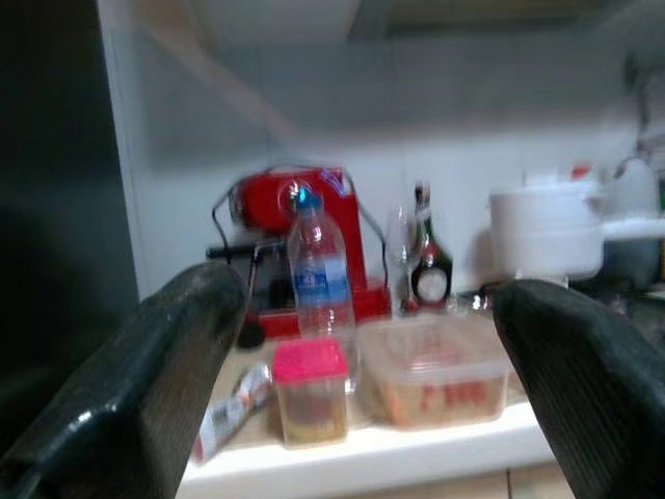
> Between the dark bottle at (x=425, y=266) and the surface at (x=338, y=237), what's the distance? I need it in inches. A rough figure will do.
15 in
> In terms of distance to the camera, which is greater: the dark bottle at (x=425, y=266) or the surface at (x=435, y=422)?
The dark bottle at (x=425, y=266)
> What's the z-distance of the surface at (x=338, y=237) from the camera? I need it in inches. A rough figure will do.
18 in
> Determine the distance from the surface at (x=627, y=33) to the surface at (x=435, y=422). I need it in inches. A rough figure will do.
39 in
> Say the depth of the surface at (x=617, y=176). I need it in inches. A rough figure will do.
32 in
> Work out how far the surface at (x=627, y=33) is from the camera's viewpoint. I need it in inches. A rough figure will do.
36 in
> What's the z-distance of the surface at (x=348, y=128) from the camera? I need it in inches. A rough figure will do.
34 in
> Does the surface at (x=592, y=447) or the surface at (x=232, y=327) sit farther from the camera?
The surface at (x=232, y=327)
